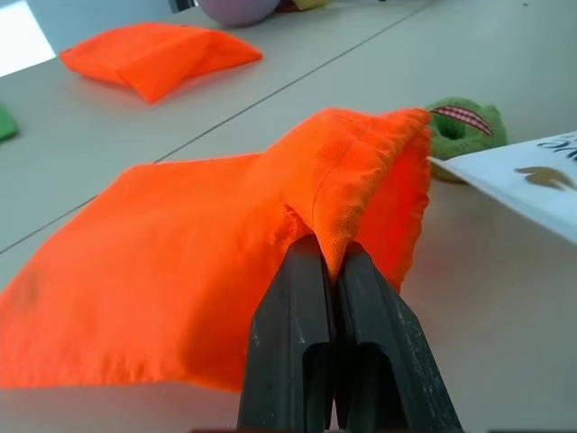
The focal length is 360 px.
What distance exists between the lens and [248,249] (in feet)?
0.370

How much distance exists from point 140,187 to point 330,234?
147mm

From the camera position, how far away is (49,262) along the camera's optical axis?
0.532ft

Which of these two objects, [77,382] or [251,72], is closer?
[77,382]

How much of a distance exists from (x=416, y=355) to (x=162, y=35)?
401mm

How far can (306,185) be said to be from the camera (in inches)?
3.87

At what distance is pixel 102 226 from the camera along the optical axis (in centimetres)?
17.5

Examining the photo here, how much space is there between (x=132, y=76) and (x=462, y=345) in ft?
1.116

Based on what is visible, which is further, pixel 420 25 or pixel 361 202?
pixel 420 25

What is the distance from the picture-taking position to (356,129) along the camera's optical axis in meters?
0.119

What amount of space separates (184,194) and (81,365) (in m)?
0.086

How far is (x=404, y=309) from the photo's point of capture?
7.0 centimetres

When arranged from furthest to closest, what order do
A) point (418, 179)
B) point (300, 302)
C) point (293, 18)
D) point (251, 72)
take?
point (293, 18) → point (251, 72) → point (418, 179) → point (300, 302)

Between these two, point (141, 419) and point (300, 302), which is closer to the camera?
point (300, 302)

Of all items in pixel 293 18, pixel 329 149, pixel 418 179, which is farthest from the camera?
pixel 293 18

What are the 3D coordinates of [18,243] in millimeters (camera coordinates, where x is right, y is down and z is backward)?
(-166, 15, -217)

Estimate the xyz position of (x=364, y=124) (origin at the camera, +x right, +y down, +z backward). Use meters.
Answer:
(0.027, -0.033, -0.123)

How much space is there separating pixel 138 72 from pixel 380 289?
1.100 ft

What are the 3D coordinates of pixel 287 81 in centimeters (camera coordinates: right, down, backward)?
(0.0, -13.0, -33.8)

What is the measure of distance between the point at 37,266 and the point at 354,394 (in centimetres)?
16.0

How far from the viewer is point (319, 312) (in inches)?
2.63

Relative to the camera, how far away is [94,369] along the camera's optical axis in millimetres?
125

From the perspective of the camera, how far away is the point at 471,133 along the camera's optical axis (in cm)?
19.2
